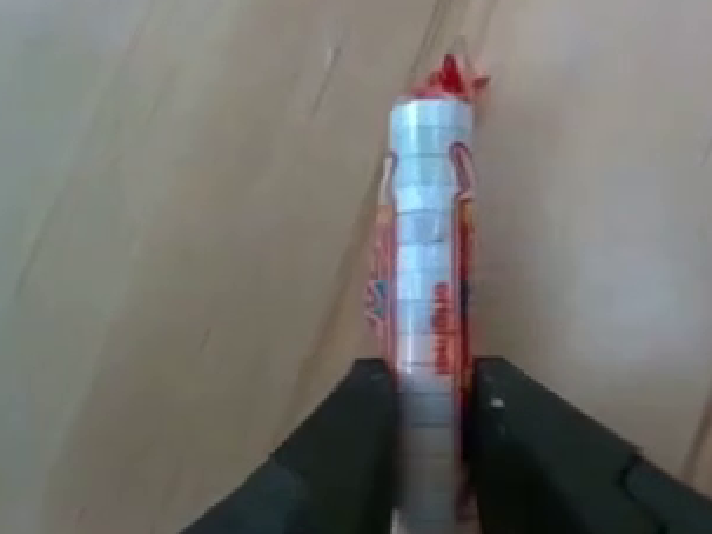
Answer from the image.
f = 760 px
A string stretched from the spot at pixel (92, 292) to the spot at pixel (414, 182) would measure 2 in.
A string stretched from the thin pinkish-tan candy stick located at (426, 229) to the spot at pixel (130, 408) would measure 2 in.
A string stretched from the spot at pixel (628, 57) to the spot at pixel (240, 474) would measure 3 in.
